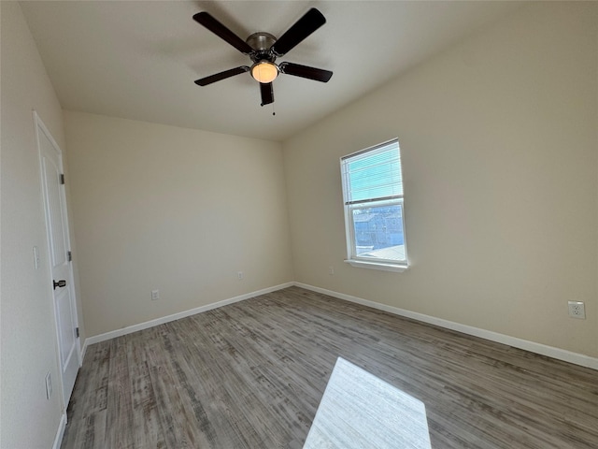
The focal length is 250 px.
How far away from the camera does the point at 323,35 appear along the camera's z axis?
202 cm

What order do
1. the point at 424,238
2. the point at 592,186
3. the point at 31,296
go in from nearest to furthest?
the point at 31,296 → the point at 592,186 → the point at 424,238

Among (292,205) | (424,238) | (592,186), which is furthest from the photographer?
(292,205)

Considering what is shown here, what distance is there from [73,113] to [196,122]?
133 cm

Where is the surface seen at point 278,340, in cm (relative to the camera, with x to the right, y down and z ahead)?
(-21, 122, 263)

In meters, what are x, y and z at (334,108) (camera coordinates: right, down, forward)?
(0.48, -1.59, 3.44)

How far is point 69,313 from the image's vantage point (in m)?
2.29

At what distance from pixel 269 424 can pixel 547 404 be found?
5.61ft

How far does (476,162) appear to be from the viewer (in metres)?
2.26

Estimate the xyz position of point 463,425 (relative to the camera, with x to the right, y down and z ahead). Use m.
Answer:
(0.95, 1.15, 1.44)

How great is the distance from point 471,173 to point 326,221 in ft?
6.65

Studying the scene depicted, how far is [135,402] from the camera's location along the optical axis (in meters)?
1.86

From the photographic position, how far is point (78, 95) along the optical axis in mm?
2590

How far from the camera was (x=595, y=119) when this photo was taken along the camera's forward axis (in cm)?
169

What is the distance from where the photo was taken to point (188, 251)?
3.62 meters

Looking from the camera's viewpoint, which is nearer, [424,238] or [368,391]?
[368,391]

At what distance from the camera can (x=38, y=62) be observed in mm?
1944

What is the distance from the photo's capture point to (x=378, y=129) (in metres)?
3.03

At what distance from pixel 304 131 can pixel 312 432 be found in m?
3.85

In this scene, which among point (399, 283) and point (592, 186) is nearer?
point (592, 186)

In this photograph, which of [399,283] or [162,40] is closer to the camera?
[162,40]

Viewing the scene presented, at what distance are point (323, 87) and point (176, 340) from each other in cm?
330

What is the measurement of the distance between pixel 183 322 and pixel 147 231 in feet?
4.26
